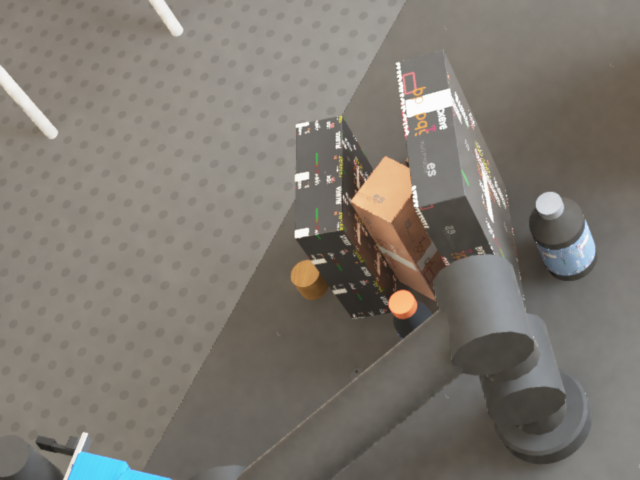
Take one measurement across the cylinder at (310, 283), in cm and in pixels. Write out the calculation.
Real size ≈ 5.0 cm
Edge pixels: (297, 265), (319, 297)
Apparent size = √((319 - 297)² + (297 - 265)²) = 39 px
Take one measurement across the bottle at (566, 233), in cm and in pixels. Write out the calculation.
Real size ≈ 6.4 cm
Edge pixels: (537, 246), (587, 225)
Apparent size = √((587 - 537)² + (246 - 225)²) = 54 px
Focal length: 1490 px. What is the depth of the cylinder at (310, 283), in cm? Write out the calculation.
Distance = focal length · real size / apparent size = 1490 · 5.0 / 39 = 191.0 cm
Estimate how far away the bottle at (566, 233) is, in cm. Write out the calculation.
Distance = focal length · real size / apparent size = 1490 · 6.4 / 54 = 176.6 cm
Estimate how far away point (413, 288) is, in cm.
187.7
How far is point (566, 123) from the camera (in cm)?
192.5
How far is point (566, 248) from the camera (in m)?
1.745
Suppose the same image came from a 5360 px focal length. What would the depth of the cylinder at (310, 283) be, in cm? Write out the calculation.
Distance = focal length · real size / apparent size = 5360 · 5.0 / 39 = 687.2 cm
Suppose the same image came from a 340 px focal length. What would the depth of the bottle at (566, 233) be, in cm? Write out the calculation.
Distance = focal length · real size / apparent size = 340 · 6.4 / 54 = 40.3 cm
